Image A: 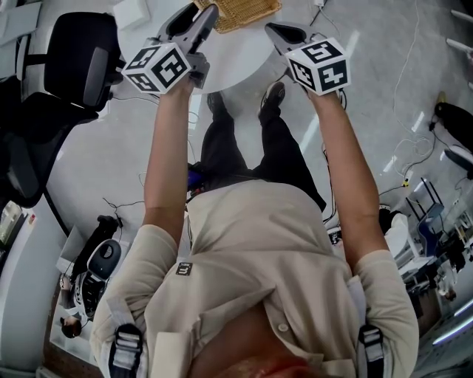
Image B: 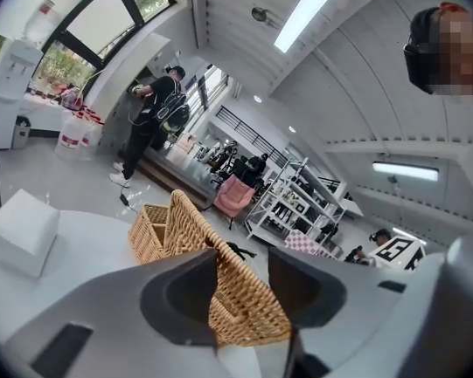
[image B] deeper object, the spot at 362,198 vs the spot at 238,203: The spot at 362,198.
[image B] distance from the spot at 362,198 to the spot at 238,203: 3.88 m.
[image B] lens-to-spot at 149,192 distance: 1.66 m.
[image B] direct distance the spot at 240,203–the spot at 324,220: 2.49 m.
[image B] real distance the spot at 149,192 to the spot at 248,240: 1.94 m.
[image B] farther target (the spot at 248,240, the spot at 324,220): The spot at 324,220.
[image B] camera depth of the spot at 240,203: 2.59 m.
